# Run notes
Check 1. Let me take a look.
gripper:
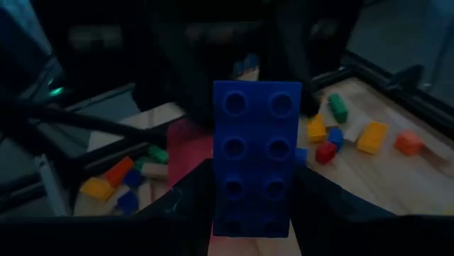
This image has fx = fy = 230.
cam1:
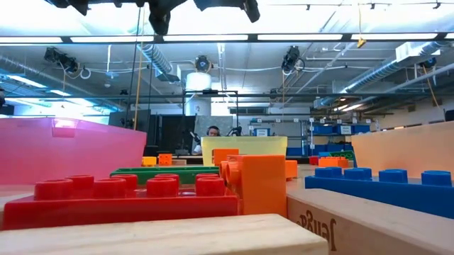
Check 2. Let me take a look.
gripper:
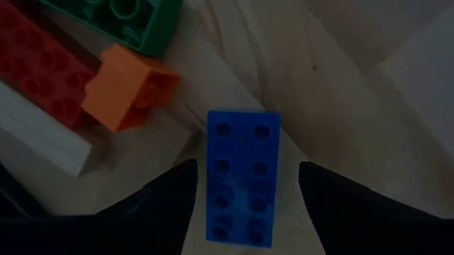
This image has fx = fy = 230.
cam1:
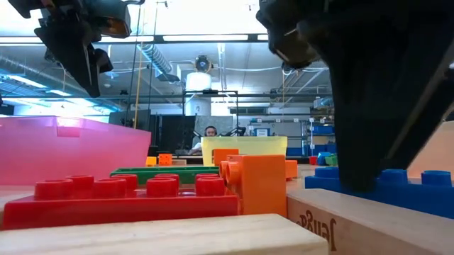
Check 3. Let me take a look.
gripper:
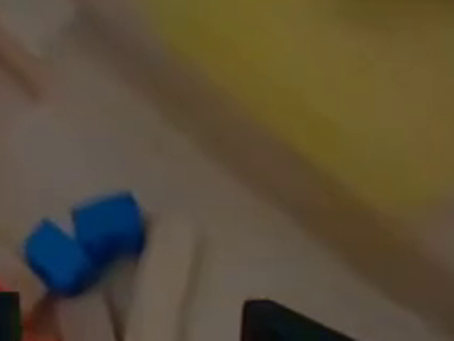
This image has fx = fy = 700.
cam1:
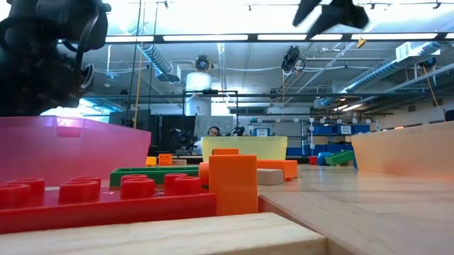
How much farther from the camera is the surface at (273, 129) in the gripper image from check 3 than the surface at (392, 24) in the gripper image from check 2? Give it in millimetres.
276 mm

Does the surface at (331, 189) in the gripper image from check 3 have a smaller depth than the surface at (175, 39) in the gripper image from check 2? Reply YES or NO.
NO

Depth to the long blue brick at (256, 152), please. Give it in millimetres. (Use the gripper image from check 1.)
90 mm

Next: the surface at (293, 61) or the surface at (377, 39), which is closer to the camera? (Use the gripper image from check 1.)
the surface at (293, 61)

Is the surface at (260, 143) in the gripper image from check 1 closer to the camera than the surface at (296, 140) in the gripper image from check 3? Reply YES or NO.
YES

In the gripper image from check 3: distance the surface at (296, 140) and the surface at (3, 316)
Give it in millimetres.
293 mm

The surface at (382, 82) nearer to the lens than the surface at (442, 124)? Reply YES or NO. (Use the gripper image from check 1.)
NO

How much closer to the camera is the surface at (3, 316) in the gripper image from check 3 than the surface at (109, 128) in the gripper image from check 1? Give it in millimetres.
382 mm

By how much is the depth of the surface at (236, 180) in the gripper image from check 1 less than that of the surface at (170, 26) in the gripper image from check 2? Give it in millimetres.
20 mm

